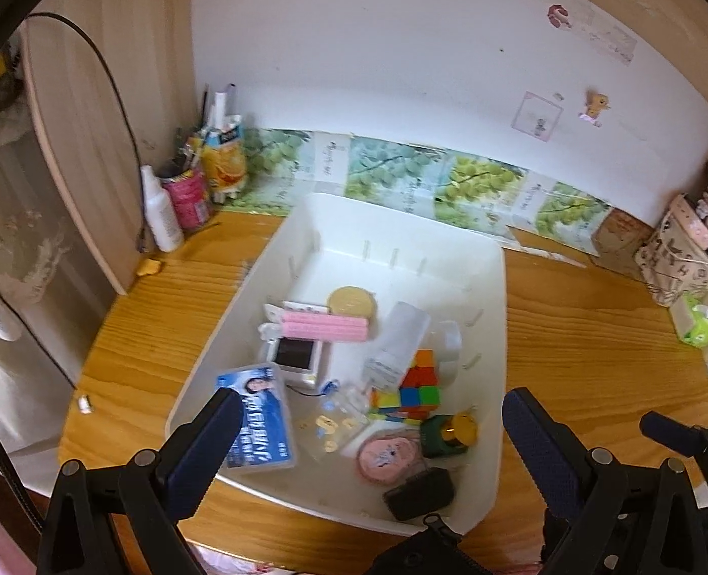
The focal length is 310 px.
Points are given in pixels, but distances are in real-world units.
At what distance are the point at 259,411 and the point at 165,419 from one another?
0.439 ft

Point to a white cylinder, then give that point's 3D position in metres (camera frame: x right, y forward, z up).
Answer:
[399, 340], at (0.033, 0.221, -0.038)

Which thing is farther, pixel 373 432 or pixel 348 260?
pixel 348 260

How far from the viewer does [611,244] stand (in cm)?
51.5

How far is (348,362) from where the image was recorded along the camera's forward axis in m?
0.32

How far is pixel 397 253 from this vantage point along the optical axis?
394 millimetres

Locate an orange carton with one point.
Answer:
(225,161)

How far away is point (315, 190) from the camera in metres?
0.51

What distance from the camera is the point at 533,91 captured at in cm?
34.2

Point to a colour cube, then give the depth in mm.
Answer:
(417, 393), 249 mm

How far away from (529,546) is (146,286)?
0.56 meters

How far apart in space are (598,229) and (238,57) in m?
0.74

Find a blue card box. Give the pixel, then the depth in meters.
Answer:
(260,424), 0.217 meters

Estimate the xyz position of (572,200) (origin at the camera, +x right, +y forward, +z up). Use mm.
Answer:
(407, 464, 171)

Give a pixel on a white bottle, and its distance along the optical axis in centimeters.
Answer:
(159, 211), 35.3 centimeters

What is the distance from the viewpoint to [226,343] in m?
0.25

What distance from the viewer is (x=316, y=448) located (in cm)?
23.8

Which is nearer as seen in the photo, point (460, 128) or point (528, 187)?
point (460, 128)

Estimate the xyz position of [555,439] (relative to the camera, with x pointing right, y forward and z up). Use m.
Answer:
(0.057, 0.067, -0.043)

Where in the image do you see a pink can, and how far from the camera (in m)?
(187, 198), 0.389 m

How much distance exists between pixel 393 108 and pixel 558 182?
12.49 inches

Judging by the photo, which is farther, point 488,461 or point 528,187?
point 528,187

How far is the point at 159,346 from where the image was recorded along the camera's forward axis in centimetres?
31.1
